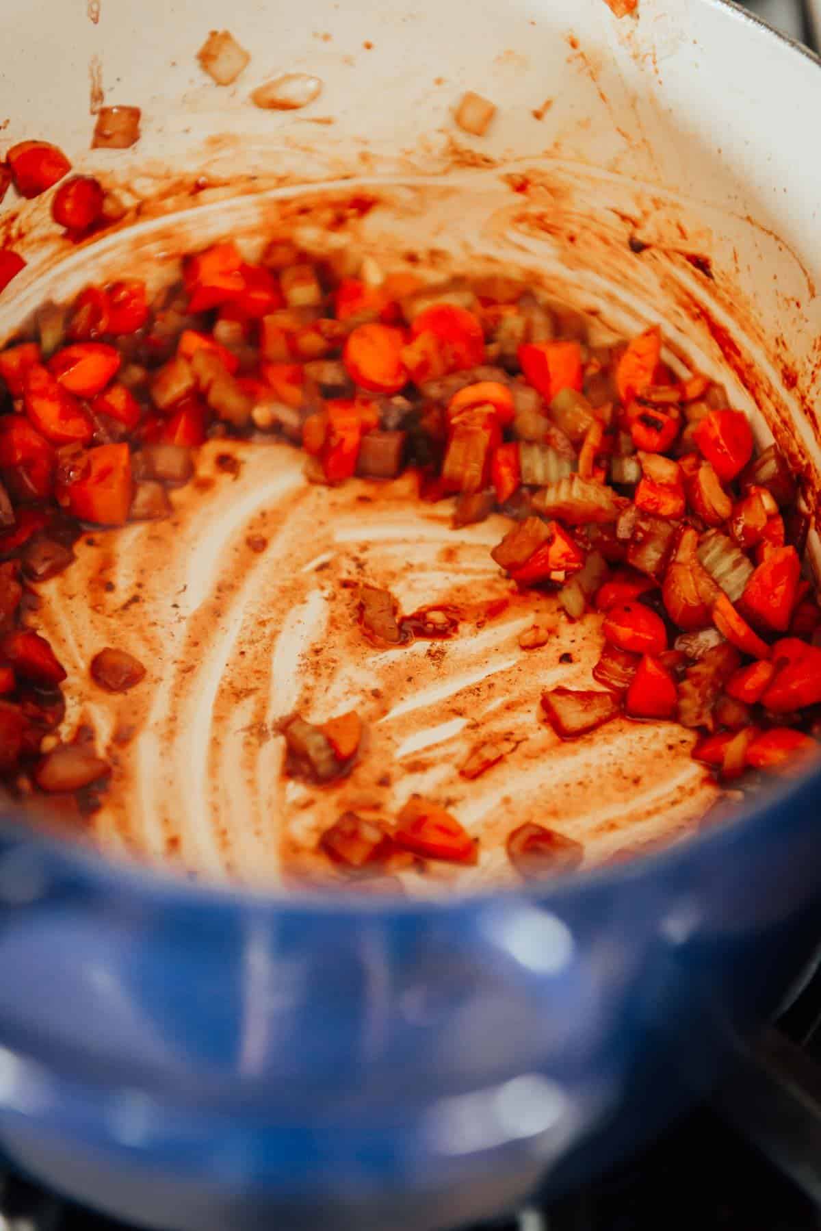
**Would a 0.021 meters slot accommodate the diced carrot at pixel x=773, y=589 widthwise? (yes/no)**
yes

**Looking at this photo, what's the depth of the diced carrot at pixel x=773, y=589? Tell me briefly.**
In this image, the depth of the diced carrot at pixel x=773, y=589 is roughly 0.418 meters.

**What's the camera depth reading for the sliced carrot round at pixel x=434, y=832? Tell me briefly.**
The sliced carrot round at pixel x=434, y=832 lies at roughly 0.394 meters from the camera.

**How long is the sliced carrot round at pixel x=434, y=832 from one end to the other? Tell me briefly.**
The estimated length of the sliced carrot round at pixel x=434, y=832 is 0.018 meters.

